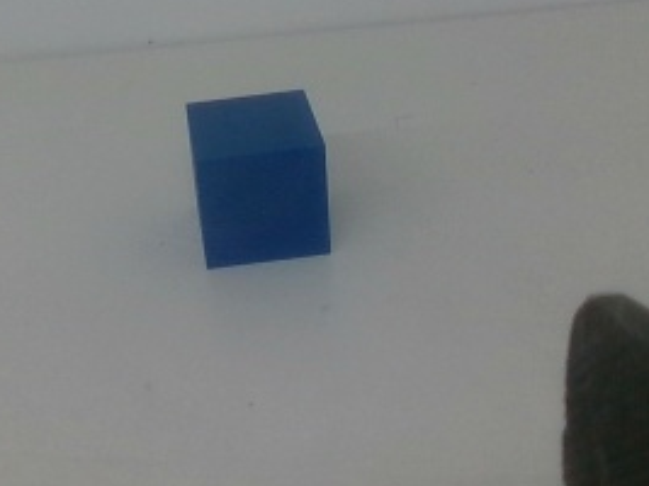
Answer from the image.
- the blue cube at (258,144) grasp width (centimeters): 4.9
